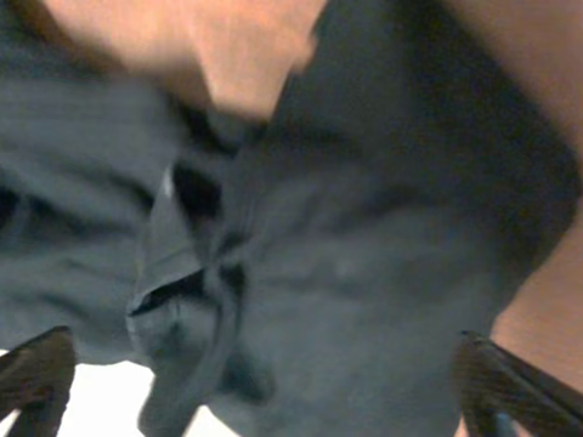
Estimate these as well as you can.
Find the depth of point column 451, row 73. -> 8.8 in
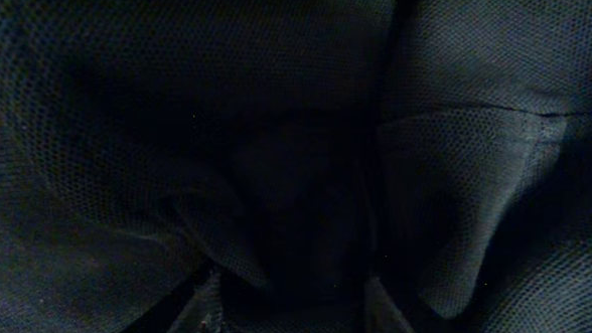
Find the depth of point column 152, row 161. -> 3.0 in
